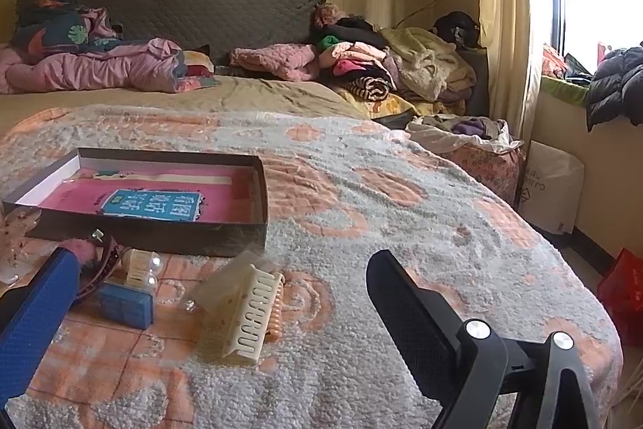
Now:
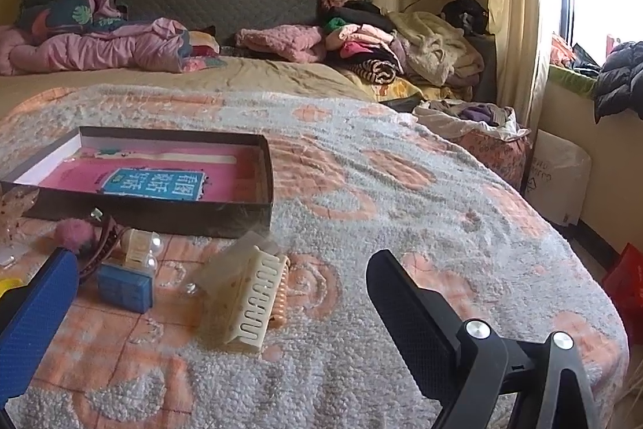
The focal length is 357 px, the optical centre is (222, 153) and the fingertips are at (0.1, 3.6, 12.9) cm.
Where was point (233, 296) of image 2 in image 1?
[230, 312]
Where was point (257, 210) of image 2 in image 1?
[252, 229]
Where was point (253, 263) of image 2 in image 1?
[249, 280]
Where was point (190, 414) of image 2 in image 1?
[192, 424]
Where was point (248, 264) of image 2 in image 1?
[244, 281]
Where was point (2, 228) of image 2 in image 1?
[5, 248]
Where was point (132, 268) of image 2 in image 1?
[133, 286]
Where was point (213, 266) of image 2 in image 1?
[210, 284]
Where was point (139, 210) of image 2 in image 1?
[138, 230]
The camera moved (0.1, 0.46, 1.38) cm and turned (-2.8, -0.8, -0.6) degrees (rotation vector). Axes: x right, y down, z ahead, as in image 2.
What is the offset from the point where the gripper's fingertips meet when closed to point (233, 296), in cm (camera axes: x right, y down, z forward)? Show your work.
Same point in image 1: (230, 312)
Lens distortion: small
With the camera's turn undone = (230, 312) rotated by (2.8, 0.8, 0.6) degrees = (233, 292)
Disparity in y = 292 - 296 = -4 px, too small to triangulate
Depth ≈ 25.3 cm
Right of the camera ≈ 0.8 cm
Down from the camera ≈ 10.7 cm
Offset = (right, down, depth) - fingertips = (0.8, 10.7, 25.3) - (0.1, 3.6, 12.9) = (0.7, 7.1, 12.4) cm
Between the fingers? no
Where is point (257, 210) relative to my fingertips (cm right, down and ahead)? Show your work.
Same point in image 1: (252, 229)
Lens distortion: small
With the camera's turn undone = (252, 229) rotated by (2.8, 0.8, 0.6) degrees = (256, 211)
Disparity in x = 256 - 257 = -1 px, too small to triangulate
Depth ≈ 33.0 cm
Right of the camera = (x - centre x) × depth / focal length = (257 - 222) × 33.0 / 357 = 3.2 cm
Down from the camera = (y - centre y) × depth / focal length = (210 - 153) × 33.0 / 357 = 5.3 cm
Offset = (right, down, depth) - fingertips = (3.2, 5.3, 33.0) - (0.1, 3.6, 12.9) = (3.1, 1.7, 20.1) cm
Between the fingers? no
